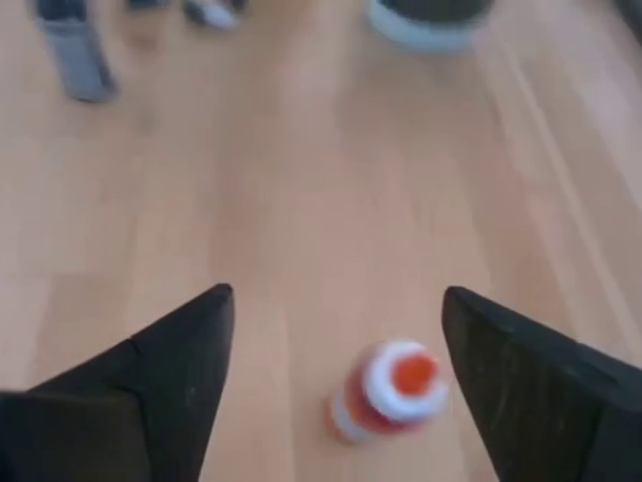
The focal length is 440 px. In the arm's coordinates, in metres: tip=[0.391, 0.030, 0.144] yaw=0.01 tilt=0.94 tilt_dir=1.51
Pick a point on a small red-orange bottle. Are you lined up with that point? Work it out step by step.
Small red-orange bottle: pixel (388, 392)
Going straight down, the gripper lands at: (293, 424)
Offset right in the image: about 0.029 m
Offset up in the image: about -0.002 m
Image right, in the arm's axes = (cos(yaw), sin(yaw)) = (cos(0.01), sin(0.01)) = (1.000, 0.010)
Image up, in the arm's axes = (-sin(yaw), cos(yaw)) = (-0.010, 1.000)
Move = offset right * image right + offset up * image up = 0.029 * (1.000, 0.010) + (-0.002) * (-0.010, 1.000) = (0.029, -0.002) m
Goal = tip + move = (0.391, 0.030) + (0.029, -0.002) = (0.420, 0.028) m
Length of the move = sqrt(0.029^2 + (-0.002)^2) = 0.029 m
Lined up (within 0.02 m)? 0.029 >= 0.02, so no
